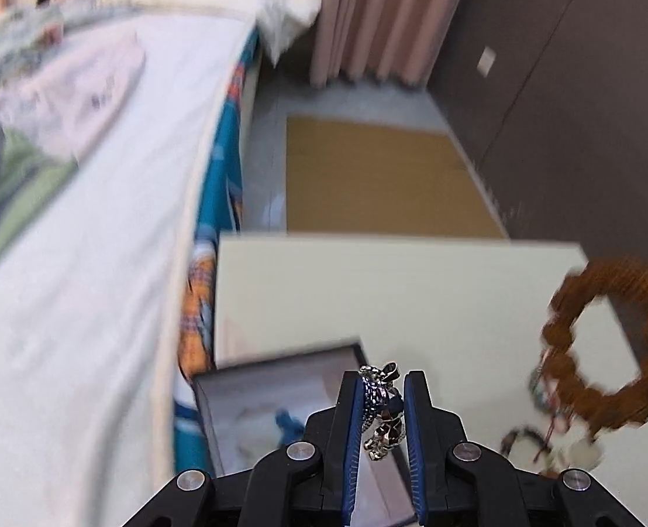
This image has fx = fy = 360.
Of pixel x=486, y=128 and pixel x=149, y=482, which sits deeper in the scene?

Pixel x=486, y=128.

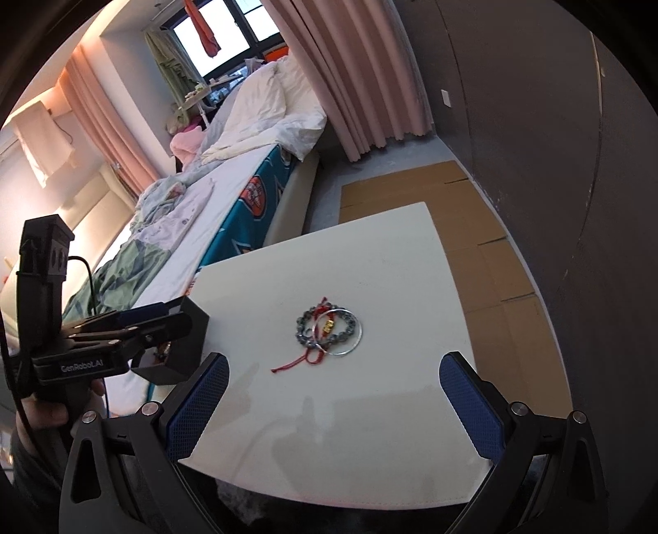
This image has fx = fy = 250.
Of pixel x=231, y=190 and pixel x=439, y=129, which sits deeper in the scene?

Pixel x=439, y=129.

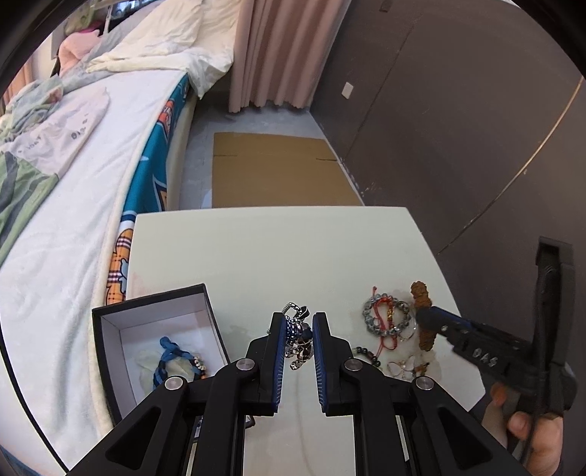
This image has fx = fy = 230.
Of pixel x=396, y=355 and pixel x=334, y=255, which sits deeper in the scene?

Pixel x=334, y=255.

